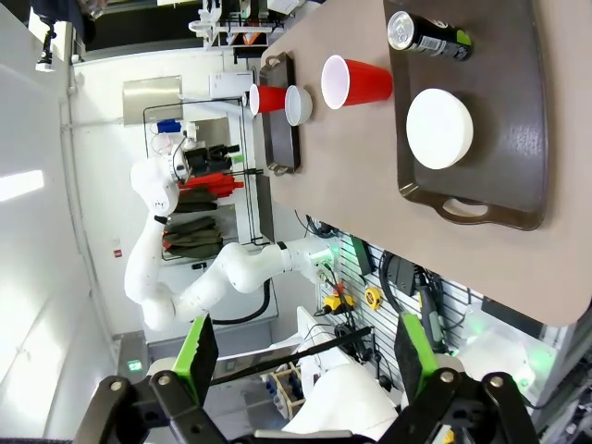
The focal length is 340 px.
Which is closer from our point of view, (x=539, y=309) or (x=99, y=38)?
(x=539, y=309)

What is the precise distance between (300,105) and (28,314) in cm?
290.8

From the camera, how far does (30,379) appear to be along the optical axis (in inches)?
74.86

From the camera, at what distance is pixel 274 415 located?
3.347 metres

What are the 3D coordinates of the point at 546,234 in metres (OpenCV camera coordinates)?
(0.306, 0.006, 0.341)

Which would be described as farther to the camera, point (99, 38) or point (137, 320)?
point (137, 320)

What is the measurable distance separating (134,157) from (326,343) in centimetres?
385.5

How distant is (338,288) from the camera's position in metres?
1.162

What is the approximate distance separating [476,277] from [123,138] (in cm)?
426.1

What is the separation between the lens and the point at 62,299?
113.93 inches

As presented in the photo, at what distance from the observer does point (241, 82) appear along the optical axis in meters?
3.883

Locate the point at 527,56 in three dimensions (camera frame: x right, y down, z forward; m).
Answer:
(0.278, -0.211, 0.305)

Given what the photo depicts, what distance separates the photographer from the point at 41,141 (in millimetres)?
2690

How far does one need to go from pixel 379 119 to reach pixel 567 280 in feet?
1.469

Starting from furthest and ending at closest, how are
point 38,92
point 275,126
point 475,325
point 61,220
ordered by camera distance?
point 61,220, point 38,92, point 275,126, point 475,325

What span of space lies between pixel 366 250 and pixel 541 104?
74.4cm

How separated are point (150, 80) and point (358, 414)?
14.026ft

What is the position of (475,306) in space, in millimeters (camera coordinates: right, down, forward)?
(373, 164, 636)

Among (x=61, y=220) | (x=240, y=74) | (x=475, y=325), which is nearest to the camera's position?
(x=475, y=325)

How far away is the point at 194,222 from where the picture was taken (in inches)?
155.63

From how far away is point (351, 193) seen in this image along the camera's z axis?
0.773 m

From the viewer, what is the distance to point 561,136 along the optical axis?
29.5 cm

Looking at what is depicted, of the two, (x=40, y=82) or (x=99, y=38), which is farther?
(x=99, y=38)
